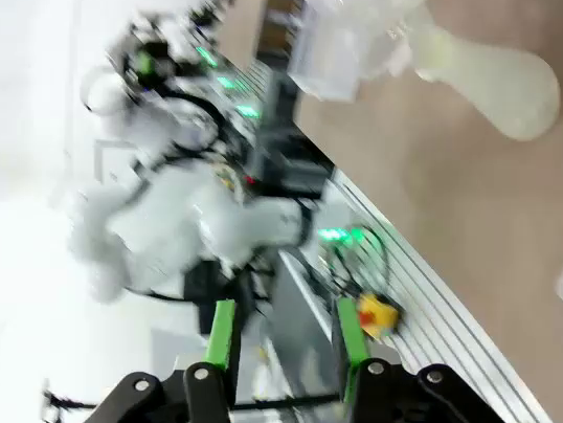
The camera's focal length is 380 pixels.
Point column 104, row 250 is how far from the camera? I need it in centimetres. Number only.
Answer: 83.3
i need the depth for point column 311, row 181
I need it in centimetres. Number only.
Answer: 236.4
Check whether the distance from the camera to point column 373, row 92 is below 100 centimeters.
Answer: Yes
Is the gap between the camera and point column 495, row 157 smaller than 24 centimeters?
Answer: No
